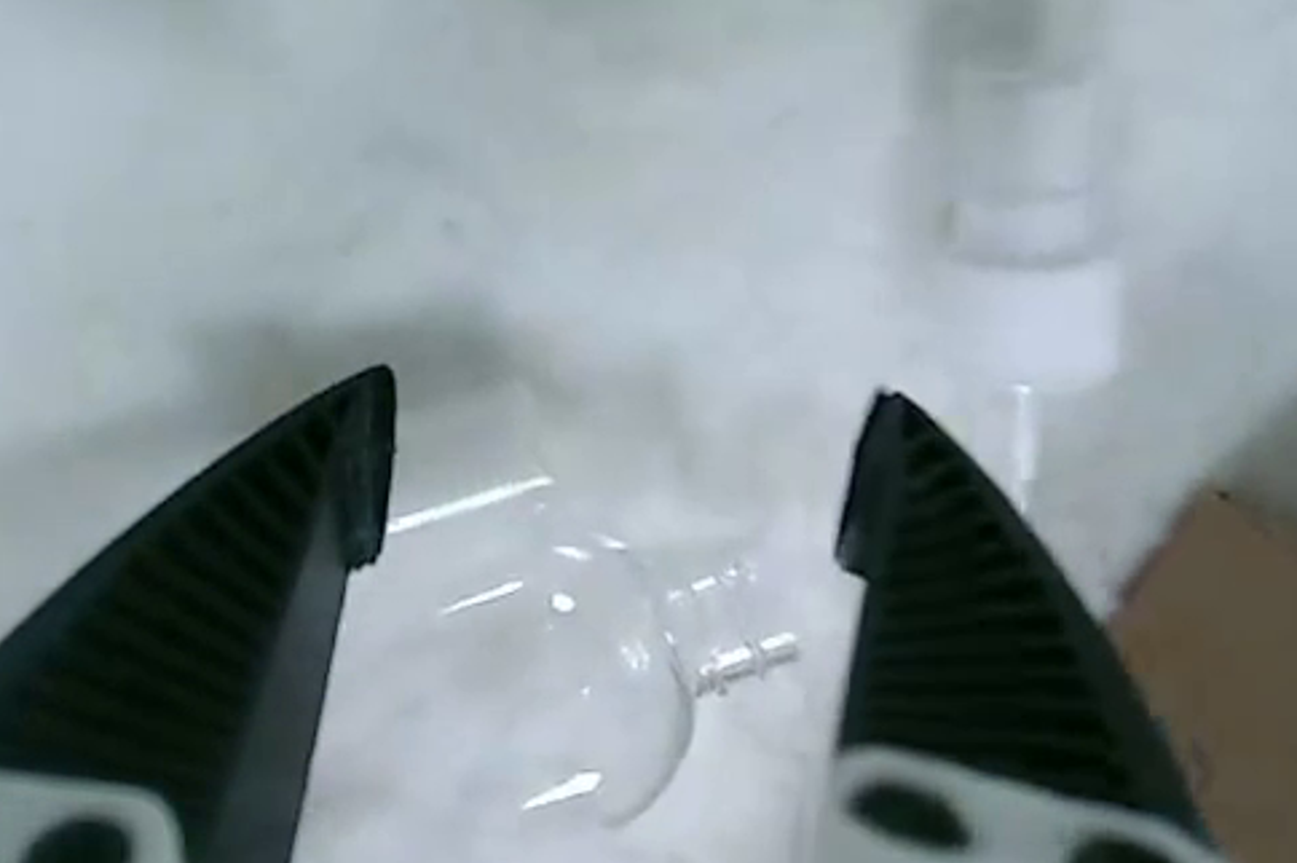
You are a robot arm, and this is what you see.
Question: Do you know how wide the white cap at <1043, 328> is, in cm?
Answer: 2.4

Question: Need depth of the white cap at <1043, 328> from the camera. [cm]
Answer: 17.2

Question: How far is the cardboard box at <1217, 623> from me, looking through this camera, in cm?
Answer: 19.0

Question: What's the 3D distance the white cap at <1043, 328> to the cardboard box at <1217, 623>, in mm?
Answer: 61

